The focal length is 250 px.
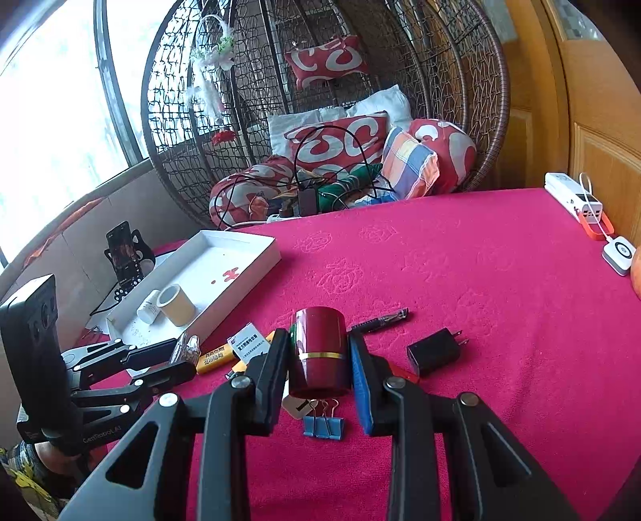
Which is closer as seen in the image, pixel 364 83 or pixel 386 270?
pixel 386 270

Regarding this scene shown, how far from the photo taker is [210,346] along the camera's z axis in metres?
0.298

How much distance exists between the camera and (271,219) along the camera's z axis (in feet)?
1.820

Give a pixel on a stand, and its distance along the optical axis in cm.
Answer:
[145, 250], 48.8 cm

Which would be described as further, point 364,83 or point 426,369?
point 364,83

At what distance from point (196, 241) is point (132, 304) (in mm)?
210

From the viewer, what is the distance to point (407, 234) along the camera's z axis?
1.190 ft

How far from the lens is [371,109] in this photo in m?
0.777

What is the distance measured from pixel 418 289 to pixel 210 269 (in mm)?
372

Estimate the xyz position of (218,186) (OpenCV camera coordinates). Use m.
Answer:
(-0.278, -0.237, 0.623)

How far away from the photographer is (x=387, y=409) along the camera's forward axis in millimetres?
68

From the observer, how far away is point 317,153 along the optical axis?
80.0 centimetres

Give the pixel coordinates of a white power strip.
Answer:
(573, 196)

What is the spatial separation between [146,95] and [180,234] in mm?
530

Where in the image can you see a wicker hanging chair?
(461, 80)

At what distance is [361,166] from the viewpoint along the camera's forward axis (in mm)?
712

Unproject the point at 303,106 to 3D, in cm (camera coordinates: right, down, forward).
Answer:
(-6.1, -72.2, 90.6)

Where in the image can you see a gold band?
(319, 354)

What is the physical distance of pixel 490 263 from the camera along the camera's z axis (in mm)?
263

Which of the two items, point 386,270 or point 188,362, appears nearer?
point 188,362

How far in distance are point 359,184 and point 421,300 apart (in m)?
0.487
